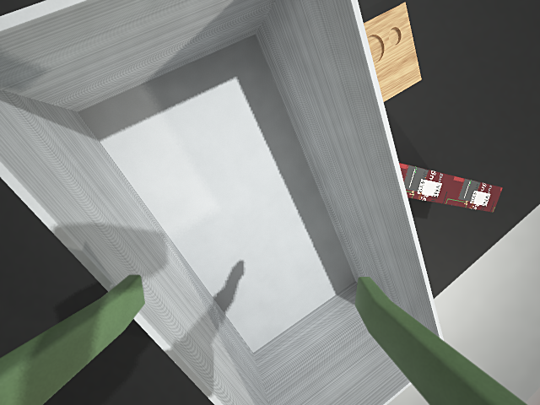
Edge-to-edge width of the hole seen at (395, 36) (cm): 1.9
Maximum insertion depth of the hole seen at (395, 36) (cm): 0.4
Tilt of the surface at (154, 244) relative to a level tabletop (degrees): 90
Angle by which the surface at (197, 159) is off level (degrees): 0
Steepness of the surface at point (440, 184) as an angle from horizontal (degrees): 0
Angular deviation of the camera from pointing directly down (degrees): 23
